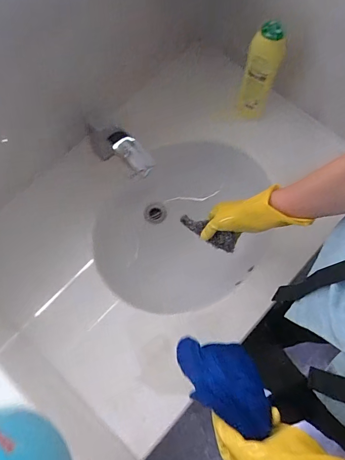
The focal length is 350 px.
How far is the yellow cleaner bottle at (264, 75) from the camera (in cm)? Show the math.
Opposite edges: (278, 21), (240, 117)
Actual size ≈ 21.8 cm
Size in the image = √((278 − 240)² + (117 − 21)²) = 103 px
Distance = focal length × actual size ÷ size in the image = 350 × 21.8 ÷ 103 = 74.1 cm
